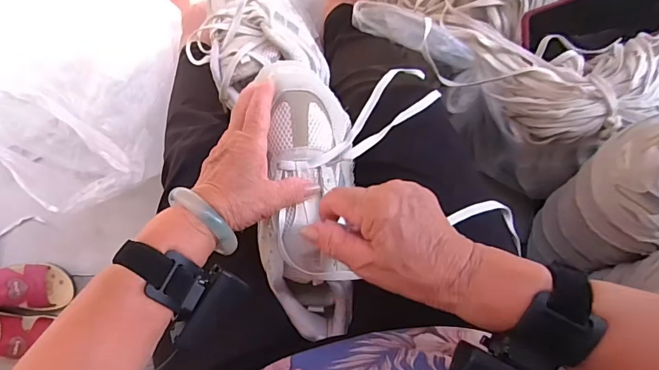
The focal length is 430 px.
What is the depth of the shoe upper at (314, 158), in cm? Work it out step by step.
Edges: (300, 63), (307, 339)
Physical size ≈ 25.7 cm
Size in pixels = √((307 − 300)² + (339 − 63)²) = 276 px
Distance from the camera = focal length × physical size ÷ size in pixels = 430 × 25.7 ÷ 276 = 40.0 cm
